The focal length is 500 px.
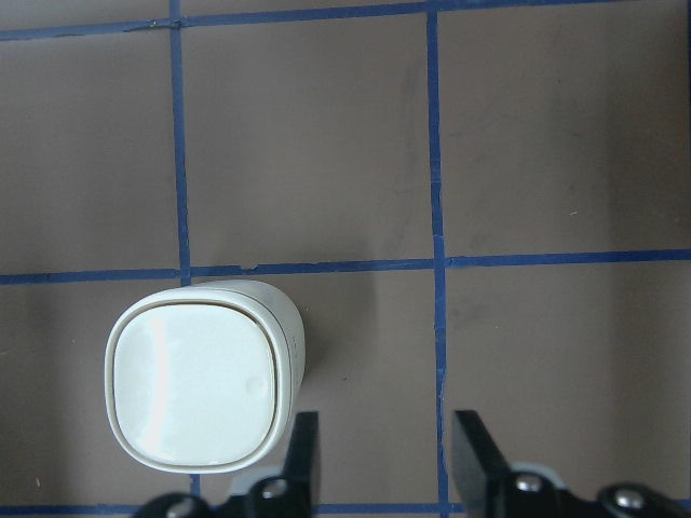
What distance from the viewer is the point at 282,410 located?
1.145ft

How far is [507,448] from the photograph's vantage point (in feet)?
1.564

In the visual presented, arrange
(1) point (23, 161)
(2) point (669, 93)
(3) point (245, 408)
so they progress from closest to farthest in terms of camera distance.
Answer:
(3) point (245, 408), (2) point (669, 93), (1) point (23, 161)

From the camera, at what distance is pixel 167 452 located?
1.148 ft

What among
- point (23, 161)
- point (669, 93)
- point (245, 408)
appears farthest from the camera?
point (23, 161)

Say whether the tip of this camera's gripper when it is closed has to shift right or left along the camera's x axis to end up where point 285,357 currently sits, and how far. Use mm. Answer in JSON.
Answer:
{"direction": "left", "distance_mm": 58}

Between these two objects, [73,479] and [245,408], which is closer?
[245,408]

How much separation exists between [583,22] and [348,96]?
0.224 metres

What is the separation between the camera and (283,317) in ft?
1.274

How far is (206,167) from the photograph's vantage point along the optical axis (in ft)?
1.560

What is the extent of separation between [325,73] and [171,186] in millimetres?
181

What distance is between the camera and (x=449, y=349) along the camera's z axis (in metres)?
0.474

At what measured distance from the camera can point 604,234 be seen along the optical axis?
0.461 m

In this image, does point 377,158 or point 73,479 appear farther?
point 73,479

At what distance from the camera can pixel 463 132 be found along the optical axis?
18.21 inches

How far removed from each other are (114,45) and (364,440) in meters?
0.448

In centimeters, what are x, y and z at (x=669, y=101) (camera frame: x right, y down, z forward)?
(28.9, -14.0, 45.1)

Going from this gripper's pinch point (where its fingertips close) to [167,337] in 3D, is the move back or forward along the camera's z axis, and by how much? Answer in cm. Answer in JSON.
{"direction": "forward", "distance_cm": 18.6}

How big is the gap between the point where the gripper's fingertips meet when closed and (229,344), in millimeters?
208

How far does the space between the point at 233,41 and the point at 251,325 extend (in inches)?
11.09

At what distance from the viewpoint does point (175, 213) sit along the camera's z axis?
0.479m

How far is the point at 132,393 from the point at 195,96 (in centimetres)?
27.6

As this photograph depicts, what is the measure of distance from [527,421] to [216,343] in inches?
12.06

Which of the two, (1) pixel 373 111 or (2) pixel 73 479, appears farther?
(2) pixel 73 479

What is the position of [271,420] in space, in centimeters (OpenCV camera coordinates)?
(-5.6, 11.4, 34.6)

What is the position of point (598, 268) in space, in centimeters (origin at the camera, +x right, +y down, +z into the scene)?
(22.9, 1.2, 46.3)

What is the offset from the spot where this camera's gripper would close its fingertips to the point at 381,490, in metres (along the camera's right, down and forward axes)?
(0.018, 0.169, 0.325)
